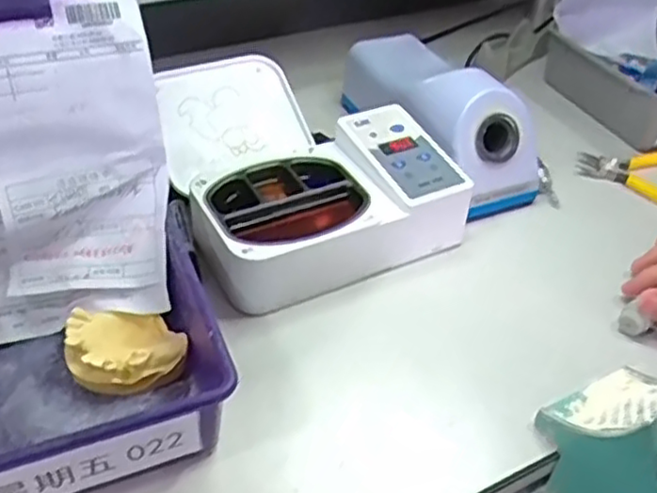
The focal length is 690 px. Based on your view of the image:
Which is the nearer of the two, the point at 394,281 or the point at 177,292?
the point at 177,292

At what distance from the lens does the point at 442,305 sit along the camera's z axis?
1.685ft

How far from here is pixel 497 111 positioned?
54.3 centimetres

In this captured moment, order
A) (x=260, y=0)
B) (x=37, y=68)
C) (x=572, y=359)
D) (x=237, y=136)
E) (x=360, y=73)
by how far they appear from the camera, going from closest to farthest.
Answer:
(x=37, y=68) < (x=572, y=359) < (x=237, y=136) < (x=360, y=73) < (x=260, y=0)

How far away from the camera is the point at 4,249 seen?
44.1 cm

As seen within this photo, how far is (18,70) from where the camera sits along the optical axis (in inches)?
15.84

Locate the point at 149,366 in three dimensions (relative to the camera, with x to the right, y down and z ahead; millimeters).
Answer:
(-107, 72, 413)

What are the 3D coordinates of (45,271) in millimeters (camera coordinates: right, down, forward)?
(-182, 16, 445)

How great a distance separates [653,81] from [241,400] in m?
0.613

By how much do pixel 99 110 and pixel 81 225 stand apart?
3.07 inches

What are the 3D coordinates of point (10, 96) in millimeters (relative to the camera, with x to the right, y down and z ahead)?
(-186, -88, 405)

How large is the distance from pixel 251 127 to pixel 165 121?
70 mm

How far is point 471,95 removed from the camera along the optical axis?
592 mm

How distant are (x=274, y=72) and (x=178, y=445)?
34.6 centimetres

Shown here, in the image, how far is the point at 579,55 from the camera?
763mm

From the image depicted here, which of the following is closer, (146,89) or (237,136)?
(146,89)

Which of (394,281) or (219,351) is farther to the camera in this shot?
(394,281)

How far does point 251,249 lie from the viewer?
0.448 meters

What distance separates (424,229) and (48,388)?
0.274 metres

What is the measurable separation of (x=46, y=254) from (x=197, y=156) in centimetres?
15.1

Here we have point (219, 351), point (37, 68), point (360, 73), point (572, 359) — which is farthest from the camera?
point (360, 73)

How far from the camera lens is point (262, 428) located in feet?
1.364

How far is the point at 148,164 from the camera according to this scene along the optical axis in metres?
0.455
